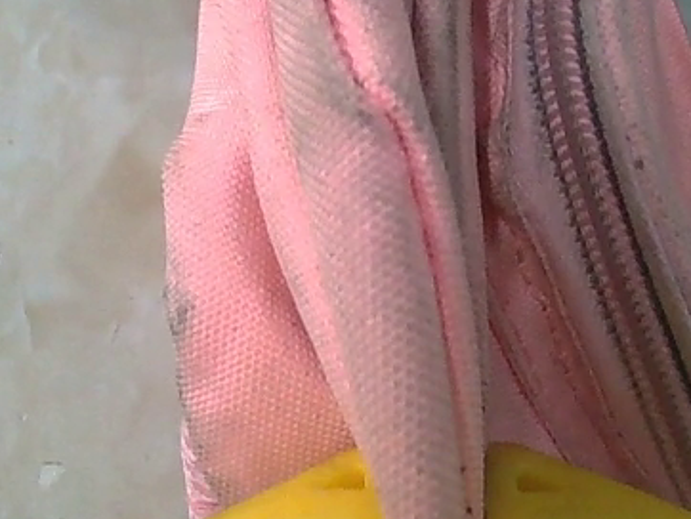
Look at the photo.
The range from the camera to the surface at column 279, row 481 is 8.8 centimetres.
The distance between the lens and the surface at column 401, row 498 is 6.4 centimetres.
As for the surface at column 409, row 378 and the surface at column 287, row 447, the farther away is the surface at column 287, row 447.
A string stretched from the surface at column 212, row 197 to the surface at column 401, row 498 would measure 4.0 centimetres.
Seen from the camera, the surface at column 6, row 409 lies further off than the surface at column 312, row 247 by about 16.8 centimetres.
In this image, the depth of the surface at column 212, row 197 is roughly 8.5 centimetres.
